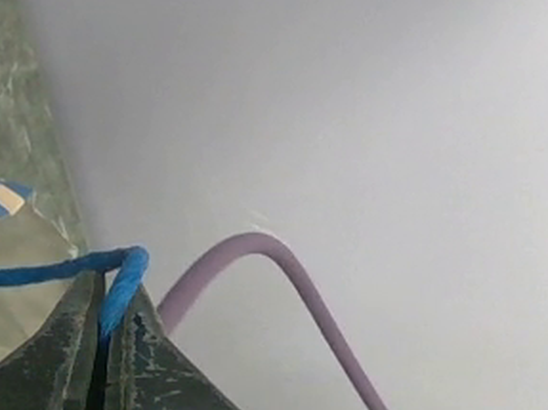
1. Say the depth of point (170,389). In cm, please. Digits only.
8.8
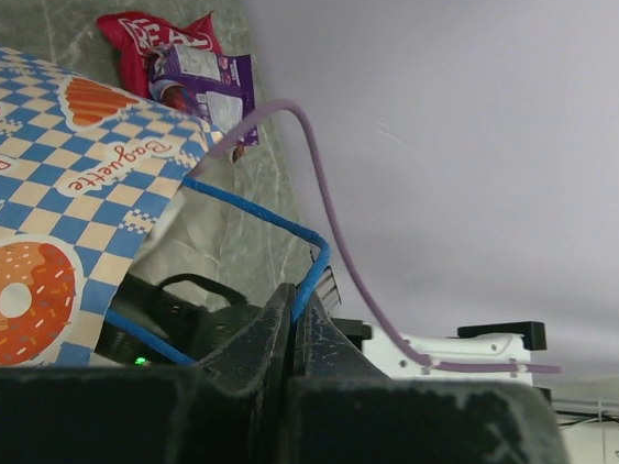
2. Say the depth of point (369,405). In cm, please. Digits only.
3.3
